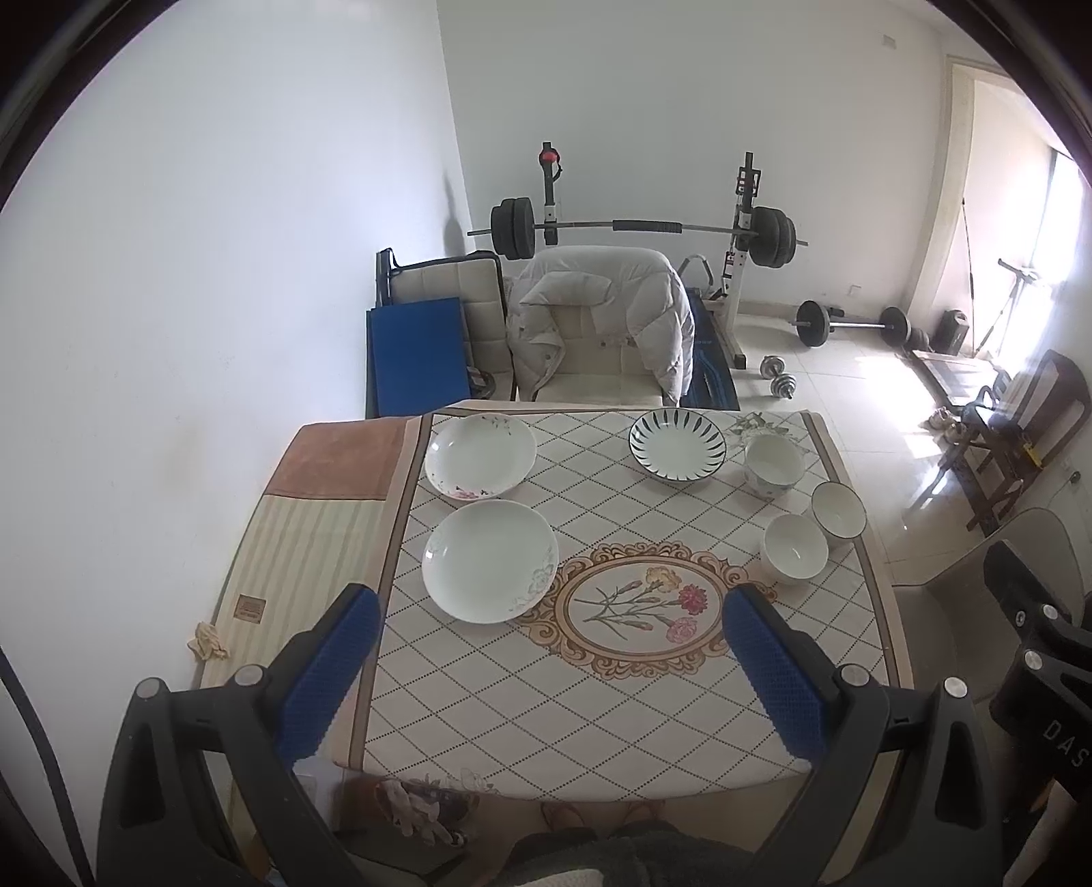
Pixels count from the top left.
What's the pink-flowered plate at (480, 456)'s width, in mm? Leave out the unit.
214

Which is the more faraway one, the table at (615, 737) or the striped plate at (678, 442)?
striped plate

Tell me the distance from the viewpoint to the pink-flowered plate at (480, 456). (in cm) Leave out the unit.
78.1

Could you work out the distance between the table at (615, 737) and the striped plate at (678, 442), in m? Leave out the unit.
0.527

